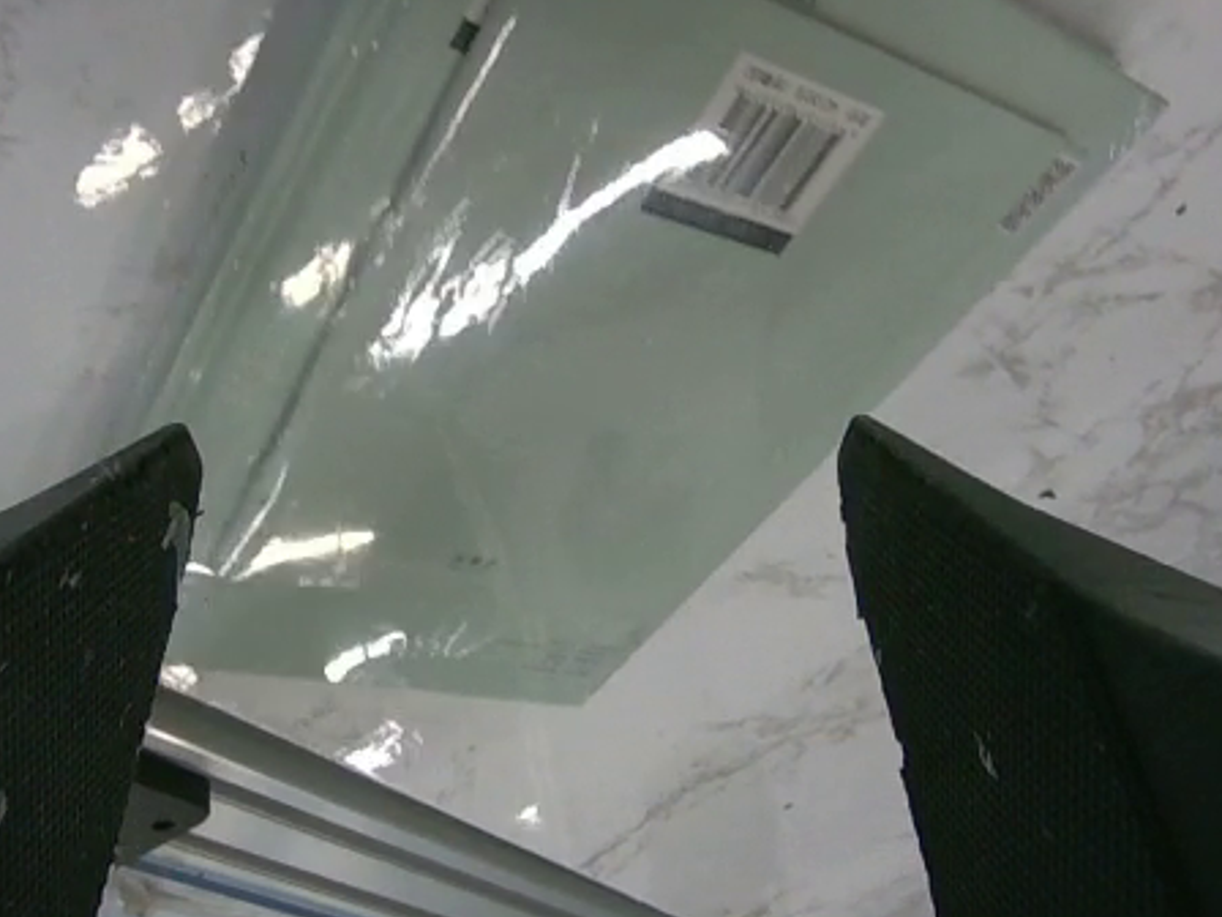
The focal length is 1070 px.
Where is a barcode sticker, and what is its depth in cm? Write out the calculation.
Location: (792, 132)
Opposite edges: (716, 232), (813, 84)
Size in pixels = sqrt((813 - 716)**2 + (232 - 84)**2) = 177 px
Actual size ~ 3.2 cm
Distance = focal length * actual size / size in pixels = 1070 * 3.2 / 177 = 19.3 cm
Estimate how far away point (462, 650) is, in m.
0.277
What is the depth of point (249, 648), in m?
0.257
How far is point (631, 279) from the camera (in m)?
0.200
